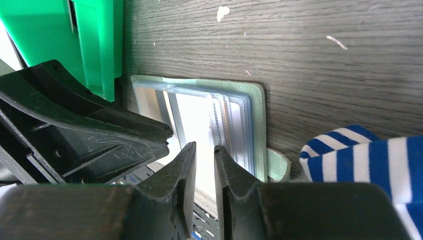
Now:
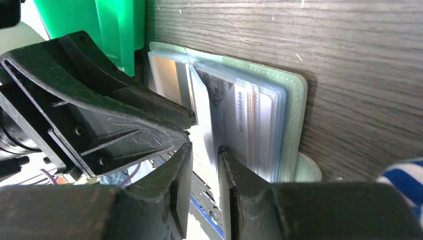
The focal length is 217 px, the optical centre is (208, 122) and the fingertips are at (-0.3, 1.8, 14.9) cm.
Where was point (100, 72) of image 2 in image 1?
[75, 96]
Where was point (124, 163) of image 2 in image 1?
[107, 180]
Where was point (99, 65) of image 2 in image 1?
[74, 90]
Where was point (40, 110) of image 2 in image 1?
[20, 135]
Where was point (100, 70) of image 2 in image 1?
[75, 94]
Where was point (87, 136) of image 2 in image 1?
[67, 158]
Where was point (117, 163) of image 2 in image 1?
[100, 181]
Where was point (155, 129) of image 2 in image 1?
[136, 142]
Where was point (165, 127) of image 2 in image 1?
[145, 139]
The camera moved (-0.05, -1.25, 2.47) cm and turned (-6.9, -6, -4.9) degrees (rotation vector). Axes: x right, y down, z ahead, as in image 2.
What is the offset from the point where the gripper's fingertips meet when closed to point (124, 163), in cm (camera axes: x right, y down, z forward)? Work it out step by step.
In image 1: (107, 180)
Lens distortion: small
With the camera's turn undone = (107, 180) rotated by (6.9, 6, 4.9) degrees = (132, 144)
Parallax in y = 144 − 163 = -19 px
Pixels from centre = 144 − 122 = 22 px
Depth = (focal length × move down − pixels from centre × move ahead) / parallax = (217 × (-1.25) − 22 × 2.47) / (-19) = (-271.25 − 54.34) / (-19) = -325.59 / (-19) = 17.1 cm
Right of the camera = (x − centre x) × depth / focal length = (124 − 208) × 17.1 / 217 = -6.6 cm
Down from the camera = (y − centre y) × depth / focal length = (163 − 122) × 17.1 / 217 = 3.2 cm
Offset = (right, down, depth) − fingertips = (-6.6, 3.2, 17.1) − (-0.3, 1.8, 14.9) = (-6.3, 1.4, 2.2) cm
Between the fingers? no
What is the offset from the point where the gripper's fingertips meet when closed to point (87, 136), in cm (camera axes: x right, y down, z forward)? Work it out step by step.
In image 1: (67, 158)
Lens distortion: small
With the camera's turn undone = (67, 158) rotated by (6.9, 6, 4.9) degrees = (97, 120)
Parallax in y = 120 − 136 = -16 px
Pixels from centre = 120 − 122 = -2 px
Depth = (focal length × move down − pixels from centre × move ahead) / parallax = (217 × (-1.25) − (-2) × 2.47) / (-16) = (-271.25 − (-4.94)) / (-16) = -266.31 / (-16) = 16.6 cm
Right of the camera = (x − centre x) × depth / focal length = (87 − 208) × 16.6 / 217 = -9.3 cm
Down from the camera = (y − centre y) × depth / focal length = (136 − 122) × 16.6 / 217 = 1.1 cm
Offset = (right, down, depth) − fingertips = (-9.3, 1.1, 16.6) − (-0.3, 1.8, 14.9) = (-9.0, -0.7, 1.7) cm
Between the fingers? no
